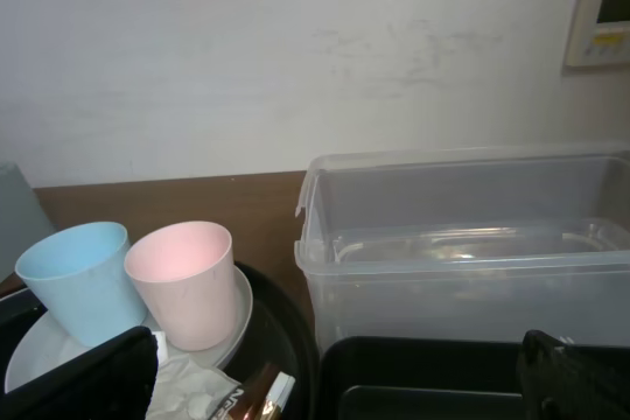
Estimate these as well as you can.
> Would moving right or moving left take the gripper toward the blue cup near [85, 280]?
left
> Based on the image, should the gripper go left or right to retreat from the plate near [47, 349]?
right
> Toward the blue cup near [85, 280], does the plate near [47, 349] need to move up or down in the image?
up
